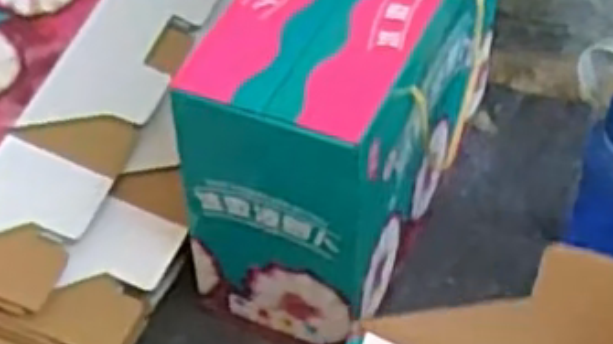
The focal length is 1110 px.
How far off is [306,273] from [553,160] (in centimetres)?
31.6

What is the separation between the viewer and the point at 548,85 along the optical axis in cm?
108.2

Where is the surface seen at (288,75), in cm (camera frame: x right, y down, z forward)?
(-1.2, -6.5, 74.9)

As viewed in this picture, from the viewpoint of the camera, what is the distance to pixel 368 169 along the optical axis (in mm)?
754

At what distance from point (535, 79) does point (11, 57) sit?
49.3 cm

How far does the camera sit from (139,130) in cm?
93.9

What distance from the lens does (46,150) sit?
89.3 cm

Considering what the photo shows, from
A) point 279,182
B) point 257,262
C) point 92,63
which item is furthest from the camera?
point 92,63

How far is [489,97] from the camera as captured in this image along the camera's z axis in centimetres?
109.0

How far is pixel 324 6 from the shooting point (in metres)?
0.797

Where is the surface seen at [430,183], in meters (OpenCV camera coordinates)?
(0.108, 0.010, 0.962)

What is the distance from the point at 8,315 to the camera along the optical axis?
827 mm

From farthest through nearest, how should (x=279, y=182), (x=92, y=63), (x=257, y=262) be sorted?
(x=92, y=63), (x=257, y=262), (x=279, y=182)

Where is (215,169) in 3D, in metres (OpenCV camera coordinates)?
(-0.064, -0.002, 0.782)

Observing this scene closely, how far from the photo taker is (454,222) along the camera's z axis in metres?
0.992

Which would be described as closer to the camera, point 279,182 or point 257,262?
point 279,182

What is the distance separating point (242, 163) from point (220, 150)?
0.018m

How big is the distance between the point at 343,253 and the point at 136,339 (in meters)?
0.213

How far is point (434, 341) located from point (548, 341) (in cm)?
4.9

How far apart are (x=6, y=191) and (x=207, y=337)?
197mm

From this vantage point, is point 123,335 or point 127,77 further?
point 127,77

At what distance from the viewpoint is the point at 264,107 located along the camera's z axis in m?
0.733

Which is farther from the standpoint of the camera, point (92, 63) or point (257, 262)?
point (92, 63)
